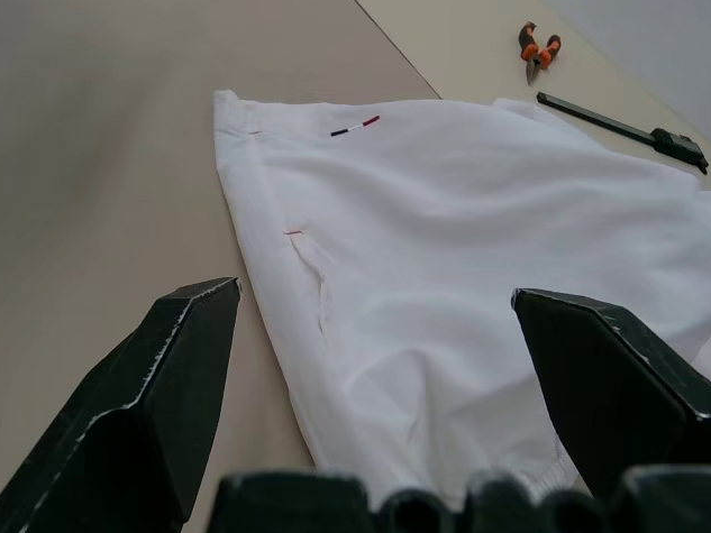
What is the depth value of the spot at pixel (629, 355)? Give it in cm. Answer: The depth is 6.6 cm.
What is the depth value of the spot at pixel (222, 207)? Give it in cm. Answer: The depth is 25.4 cm.
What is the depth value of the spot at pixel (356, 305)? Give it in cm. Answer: The depth is 23.1 cm.
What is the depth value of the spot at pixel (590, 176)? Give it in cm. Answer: The depth is 25.2 cm.
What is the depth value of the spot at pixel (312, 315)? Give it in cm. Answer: The depth is 22.3 cm.
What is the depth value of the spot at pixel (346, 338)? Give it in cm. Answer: The depth is 21.8 cm.
